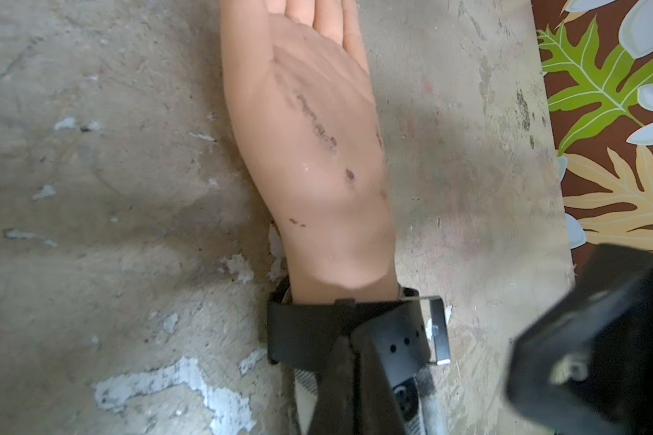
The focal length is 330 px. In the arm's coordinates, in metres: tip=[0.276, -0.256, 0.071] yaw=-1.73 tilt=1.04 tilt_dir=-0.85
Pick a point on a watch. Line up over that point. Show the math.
Watch: pixel (298, 331)
Where the gripper would land: (294, 343)
Gap right in the picture ≈ 0.001 m
Gap up in the picture ≈ 0.003 m
Picture right, in the arm's axes = (cos(yaw), sin(yaw)) = (cos(-1.73), sin(-1.73)) = (-0.159, -0.987)
Picture up, in the arm's axes = (-sin(yaw), cos(yaw)) = (0.987, -0.159)
Move = gap right × picture right + gap up × picture up = 0.001 × (-0.159, -0.987) + 0.003 × (0.987, -0.159) = (0.003, -0.001) m
New position = tip + move = (0.276, -0.256) + (0.003, -0.001) = (0.279, -0.257) m
Distance to move = √(0.003² + (-0.001)²) = 0.003 m
Lined up before moving (within 0.02 m)? 0.003 < 0.02, so yes
